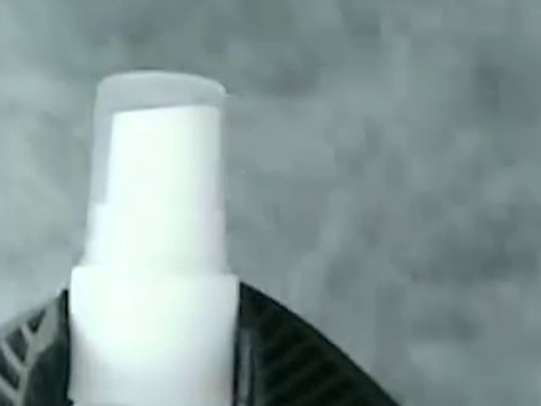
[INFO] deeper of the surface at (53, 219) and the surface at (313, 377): The surface at (53, 219).
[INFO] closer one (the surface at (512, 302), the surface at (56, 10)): The surface at (56, 10).
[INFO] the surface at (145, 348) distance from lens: 11.7 centimeters.
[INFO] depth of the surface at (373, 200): 15.4 centimeters.
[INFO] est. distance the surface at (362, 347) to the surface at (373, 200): 3.3 centimeters.
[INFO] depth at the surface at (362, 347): 17.0 centimeters.
